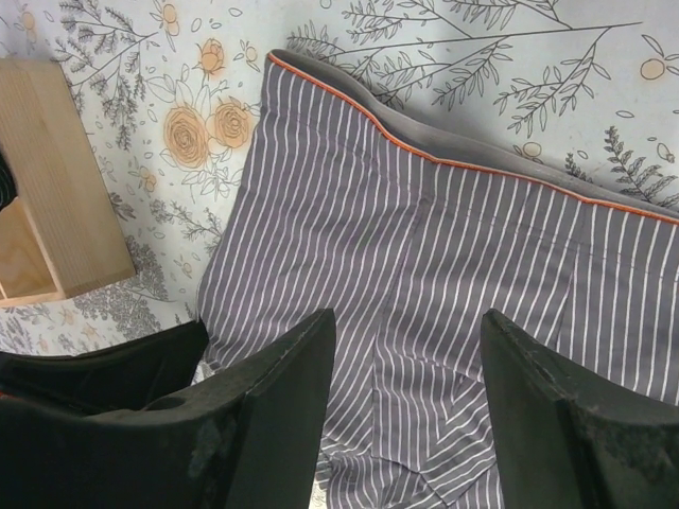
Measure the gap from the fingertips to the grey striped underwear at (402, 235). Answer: 106 mm.
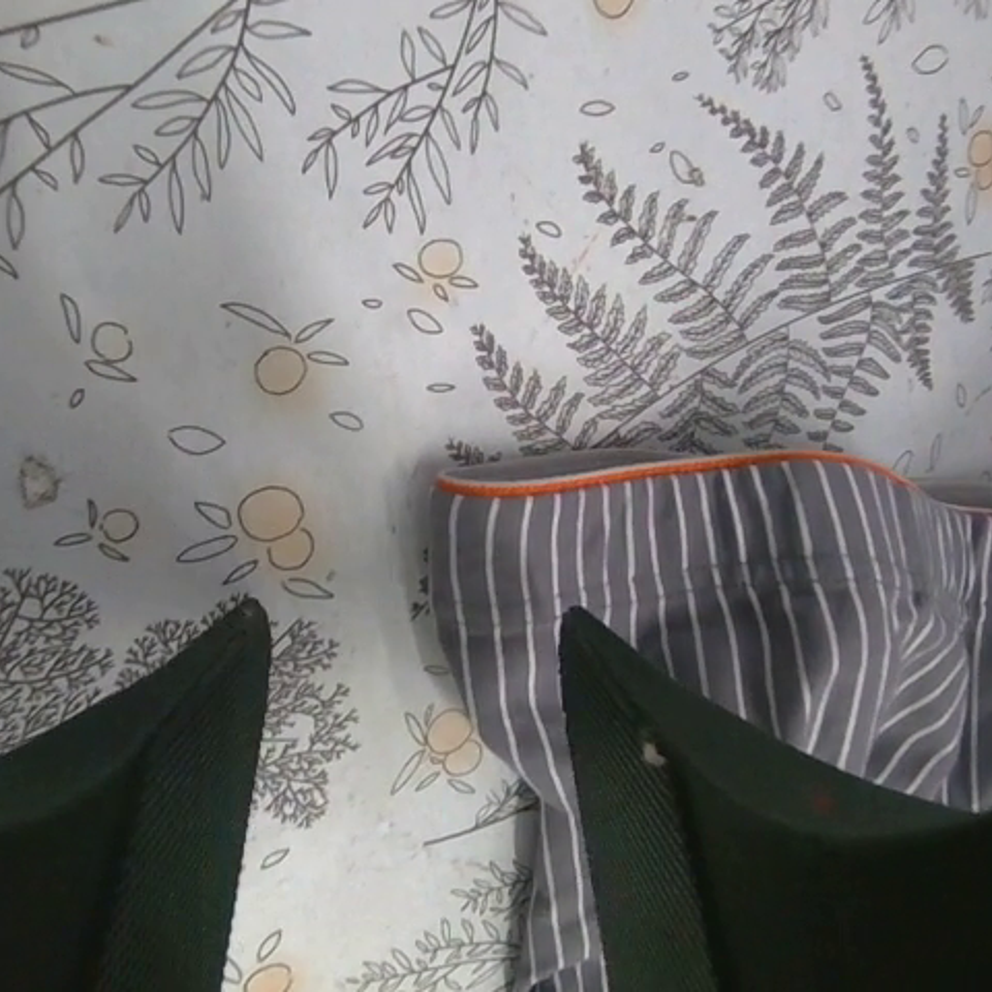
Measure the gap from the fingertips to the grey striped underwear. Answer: 142 mm.
